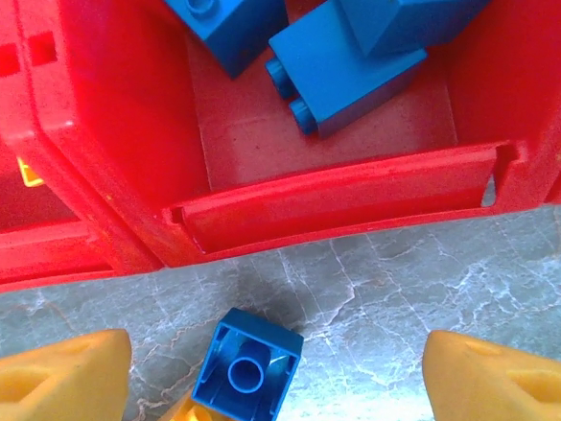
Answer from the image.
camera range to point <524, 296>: 14.3 cm
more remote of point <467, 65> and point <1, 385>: point <467, 65>
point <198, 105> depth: 15.3 cm
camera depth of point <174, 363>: 16.2 cm
